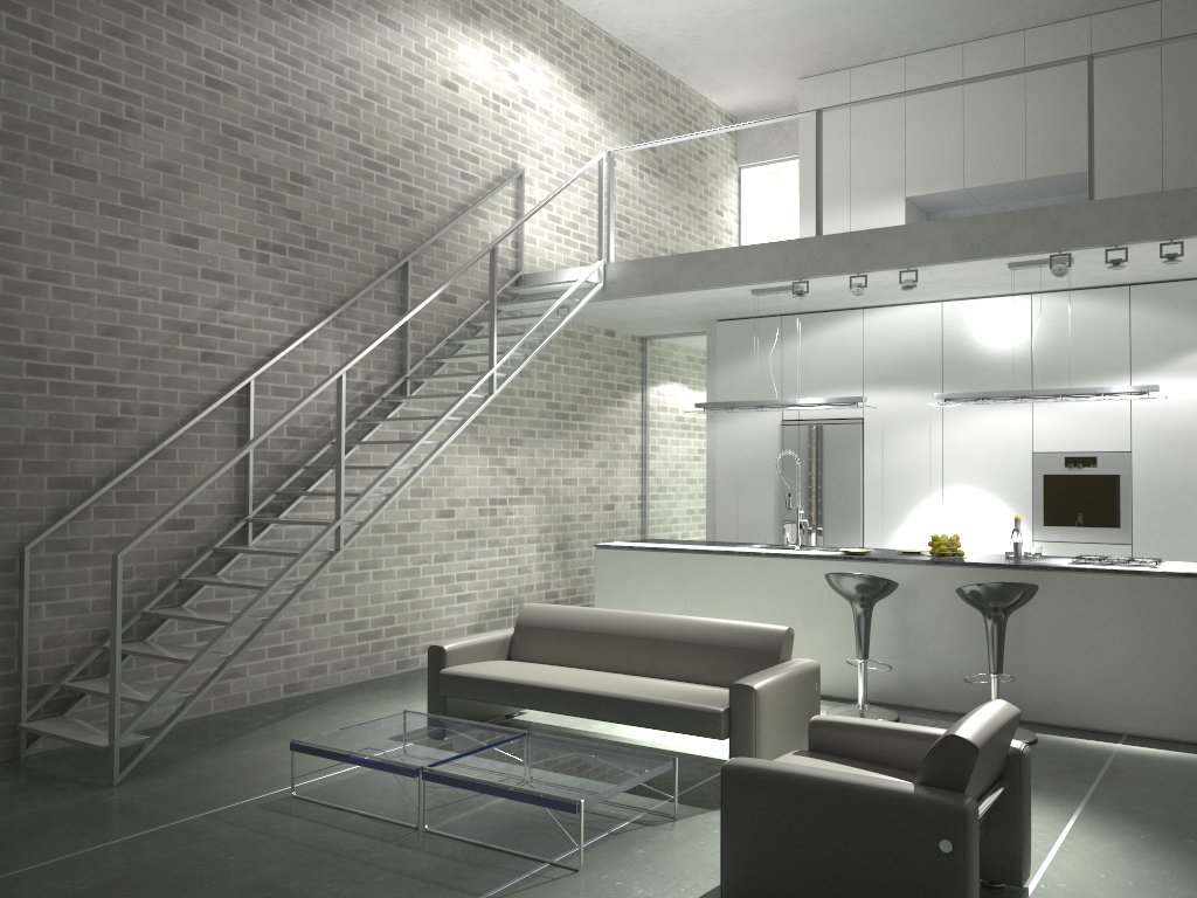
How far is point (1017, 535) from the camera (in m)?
6.980
